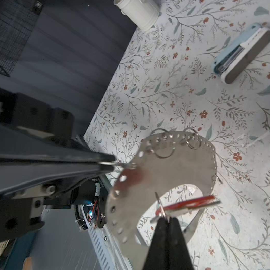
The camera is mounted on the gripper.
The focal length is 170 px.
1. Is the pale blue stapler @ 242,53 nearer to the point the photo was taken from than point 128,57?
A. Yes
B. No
A
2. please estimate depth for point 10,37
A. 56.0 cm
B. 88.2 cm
A
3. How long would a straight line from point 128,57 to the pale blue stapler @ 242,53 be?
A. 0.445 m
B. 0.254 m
A
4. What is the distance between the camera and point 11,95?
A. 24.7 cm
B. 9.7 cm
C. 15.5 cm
C
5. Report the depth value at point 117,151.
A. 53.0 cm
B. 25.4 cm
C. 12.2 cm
A
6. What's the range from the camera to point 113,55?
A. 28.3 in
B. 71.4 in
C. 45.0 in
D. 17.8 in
A
